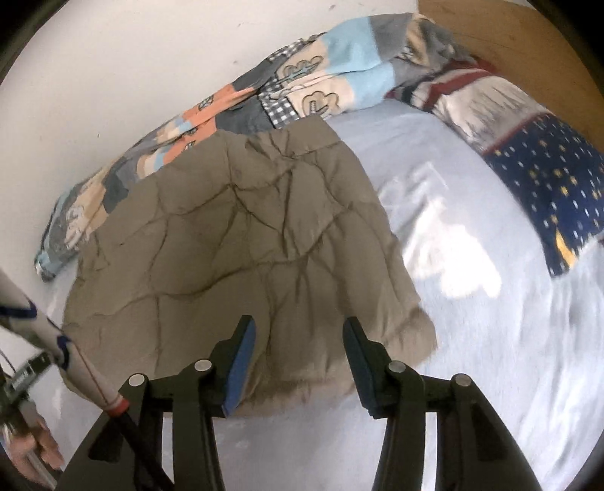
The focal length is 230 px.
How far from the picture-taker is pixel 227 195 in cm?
20.7

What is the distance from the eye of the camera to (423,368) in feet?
0.551

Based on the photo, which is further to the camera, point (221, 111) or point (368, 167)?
point (221, 111)

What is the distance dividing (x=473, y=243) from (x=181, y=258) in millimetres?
312

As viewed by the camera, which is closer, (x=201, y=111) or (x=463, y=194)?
(x=463, y=194)

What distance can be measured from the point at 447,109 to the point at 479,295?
42.4cm

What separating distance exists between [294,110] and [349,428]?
524 mm

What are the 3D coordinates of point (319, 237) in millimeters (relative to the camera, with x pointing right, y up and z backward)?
(16, 18, -183)

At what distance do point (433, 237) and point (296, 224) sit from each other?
162 mm

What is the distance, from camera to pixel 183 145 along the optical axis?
45.7 centimetres

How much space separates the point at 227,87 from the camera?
0.495 meters

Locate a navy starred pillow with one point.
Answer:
(543, 166)

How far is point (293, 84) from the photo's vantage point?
0.405 metres

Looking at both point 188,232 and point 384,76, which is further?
point 384,76

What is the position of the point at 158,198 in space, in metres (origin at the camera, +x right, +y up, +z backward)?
(-0.157, 0.070, -0.219)

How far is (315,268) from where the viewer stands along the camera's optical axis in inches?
6.82

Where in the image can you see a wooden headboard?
(509,42)

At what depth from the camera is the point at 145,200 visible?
0.220 m

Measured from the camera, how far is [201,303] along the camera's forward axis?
16.9cm
